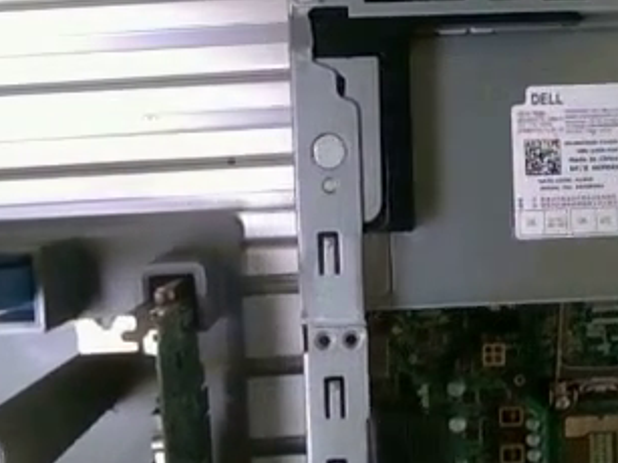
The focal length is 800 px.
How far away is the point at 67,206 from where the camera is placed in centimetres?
38.4

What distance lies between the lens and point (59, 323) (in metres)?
0.36

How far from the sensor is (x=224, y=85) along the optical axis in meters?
0.38

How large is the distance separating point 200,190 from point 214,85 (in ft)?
0.16

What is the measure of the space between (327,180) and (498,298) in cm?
6.0

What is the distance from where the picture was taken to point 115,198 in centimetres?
38.2

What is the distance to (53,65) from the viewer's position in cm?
38.1

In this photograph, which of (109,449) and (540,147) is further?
(109,449)

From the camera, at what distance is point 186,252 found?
0.38 m

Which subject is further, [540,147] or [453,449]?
[453,449]

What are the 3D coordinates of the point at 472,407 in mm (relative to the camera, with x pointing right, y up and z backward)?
(76, -82, -367)

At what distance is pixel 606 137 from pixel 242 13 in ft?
0.68

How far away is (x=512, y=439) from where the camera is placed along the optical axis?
36.5 cm

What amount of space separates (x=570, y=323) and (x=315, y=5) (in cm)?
21.9

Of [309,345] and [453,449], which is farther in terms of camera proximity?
[453,449]

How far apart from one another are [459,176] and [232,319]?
188 millimetres

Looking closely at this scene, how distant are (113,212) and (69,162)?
1.25 inches

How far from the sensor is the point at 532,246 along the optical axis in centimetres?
22.1

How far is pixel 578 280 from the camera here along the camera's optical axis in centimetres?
22.1

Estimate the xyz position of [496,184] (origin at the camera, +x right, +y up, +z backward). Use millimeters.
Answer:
(52, 13, -220)

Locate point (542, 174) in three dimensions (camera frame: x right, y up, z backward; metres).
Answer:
(0.065, 0.016, -0.219)
